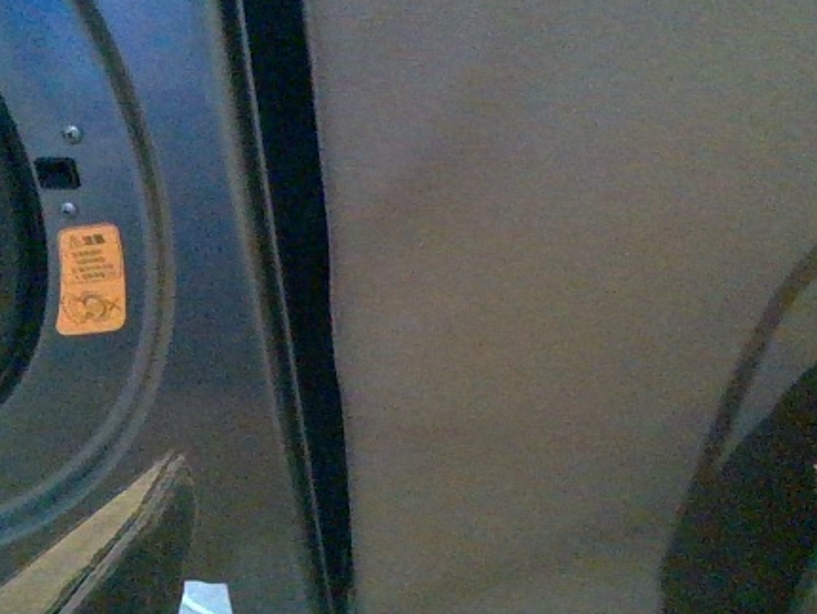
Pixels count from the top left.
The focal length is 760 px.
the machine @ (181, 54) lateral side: left
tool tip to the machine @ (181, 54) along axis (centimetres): 25.3
